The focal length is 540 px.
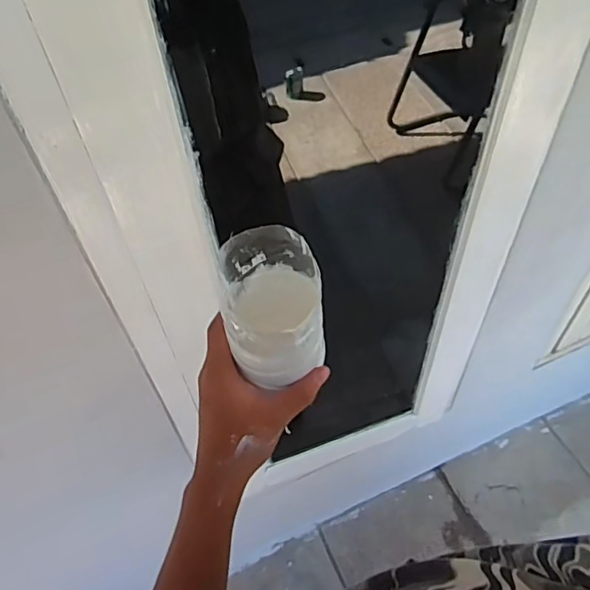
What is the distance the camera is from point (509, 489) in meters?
1.720

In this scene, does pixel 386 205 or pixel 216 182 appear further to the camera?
pixel 386 205

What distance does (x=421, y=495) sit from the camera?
5.574 ft

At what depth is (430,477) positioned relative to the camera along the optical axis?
1.733m

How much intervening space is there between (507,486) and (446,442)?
0.216 metres

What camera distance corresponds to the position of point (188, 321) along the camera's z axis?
2.283 ft

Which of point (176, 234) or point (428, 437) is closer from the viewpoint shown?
point (176, 234)

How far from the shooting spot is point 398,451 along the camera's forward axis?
173.6 cm

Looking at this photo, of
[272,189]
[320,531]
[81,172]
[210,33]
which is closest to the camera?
[81,172]

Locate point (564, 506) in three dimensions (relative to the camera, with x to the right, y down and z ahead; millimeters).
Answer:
(808, 637, 1687)

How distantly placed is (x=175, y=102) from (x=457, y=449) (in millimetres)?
1574

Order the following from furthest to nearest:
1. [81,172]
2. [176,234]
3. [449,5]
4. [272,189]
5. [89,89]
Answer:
[449,5] > [272,189] > [176,234] > [81,172] > [89,89]

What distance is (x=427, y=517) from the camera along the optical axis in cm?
166.2

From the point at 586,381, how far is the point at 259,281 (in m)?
1.642

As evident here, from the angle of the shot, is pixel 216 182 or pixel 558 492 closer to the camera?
pixel 216 182

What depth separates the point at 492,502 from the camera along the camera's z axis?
1689 millimetres

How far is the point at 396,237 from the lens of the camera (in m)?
2.443

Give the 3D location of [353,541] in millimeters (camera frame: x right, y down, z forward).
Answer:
(172, 739, 1657)

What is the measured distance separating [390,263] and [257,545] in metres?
1.288

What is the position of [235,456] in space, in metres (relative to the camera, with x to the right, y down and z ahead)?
(-0.049, 0.132, 0.449)

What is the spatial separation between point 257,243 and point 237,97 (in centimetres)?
58.7

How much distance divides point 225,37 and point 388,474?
135.5 cm

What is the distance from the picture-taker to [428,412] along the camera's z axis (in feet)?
4.186
